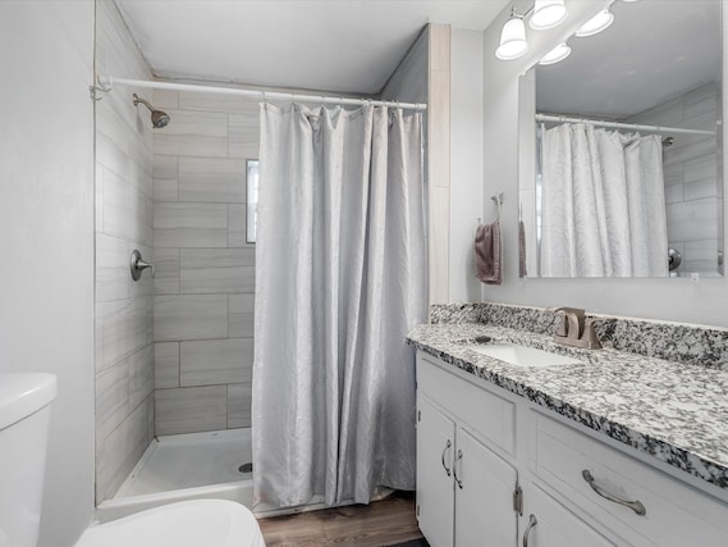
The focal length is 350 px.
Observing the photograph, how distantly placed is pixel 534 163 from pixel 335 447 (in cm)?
157

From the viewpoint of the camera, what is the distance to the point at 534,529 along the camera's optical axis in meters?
0.82

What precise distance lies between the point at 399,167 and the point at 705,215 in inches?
44.1

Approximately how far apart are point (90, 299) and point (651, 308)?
6.64 feet

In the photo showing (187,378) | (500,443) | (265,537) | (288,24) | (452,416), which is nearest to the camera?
(500,443)

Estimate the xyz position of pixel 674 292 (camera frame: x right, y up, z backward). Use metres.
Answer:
(0.91, -0.06, -1.06)

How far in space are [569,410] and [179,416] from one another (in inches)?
92.3

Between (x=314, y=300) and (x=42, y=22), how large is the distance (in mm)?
1350

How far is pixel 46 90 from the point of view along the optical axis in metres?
1.07

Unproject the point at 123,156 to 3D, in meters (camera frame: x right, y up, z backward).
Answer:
(-1.24, 0.60, -1.75)

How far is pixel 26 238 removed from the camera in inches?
37.5

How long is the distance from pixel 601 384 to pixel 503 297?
96cm

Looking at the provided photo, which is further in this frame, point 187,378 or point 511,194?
point 187,378

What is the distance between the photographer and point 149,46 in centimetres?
197

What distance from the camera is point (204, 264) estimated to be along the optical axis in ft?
7.56

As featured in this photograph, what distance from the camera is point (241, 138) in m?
2.37

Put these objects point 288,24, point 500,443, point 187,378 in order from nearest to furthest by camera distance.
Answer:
point 500,443, point 288,24, point 187,378

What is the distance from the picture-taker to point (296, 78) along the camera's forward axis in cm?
239

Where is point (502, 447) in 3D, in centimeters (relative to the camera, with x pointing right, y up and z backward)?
(36, -46, -93)

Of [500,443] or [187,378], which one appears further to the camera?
[187,378]

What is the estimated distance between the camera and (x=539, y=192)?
156 centimetres

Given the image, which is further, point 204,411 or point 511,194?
point 204,411

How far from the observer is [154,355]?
221cm
